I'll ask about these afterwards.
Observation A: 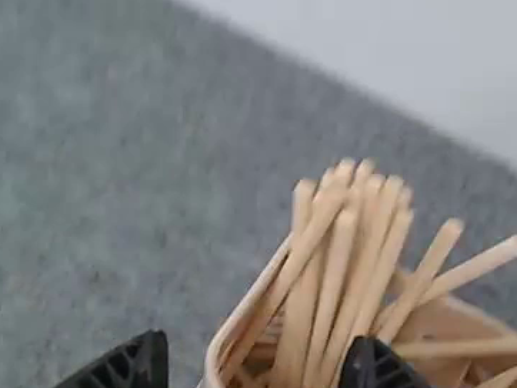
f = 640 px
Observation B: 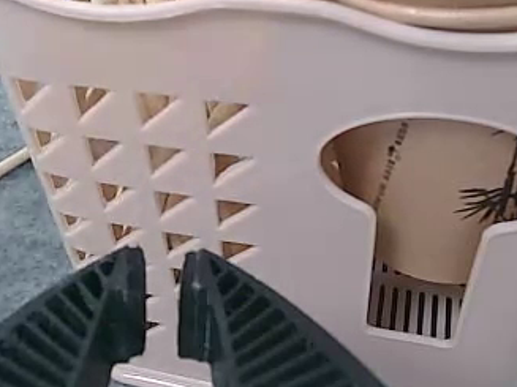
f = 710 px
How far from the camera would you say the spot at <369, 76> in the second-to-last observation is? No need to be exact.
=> 47 cm.
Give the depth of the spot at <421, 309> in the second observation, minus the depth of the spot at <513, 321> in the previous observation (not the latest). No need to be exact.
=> -21 cm.
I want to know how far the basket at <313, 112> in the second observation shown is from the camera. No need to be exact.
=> 15 cm.
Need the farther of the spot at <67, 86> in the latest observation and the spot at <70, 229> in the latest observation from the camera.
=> The spot at <70, 229> in the latest observation.
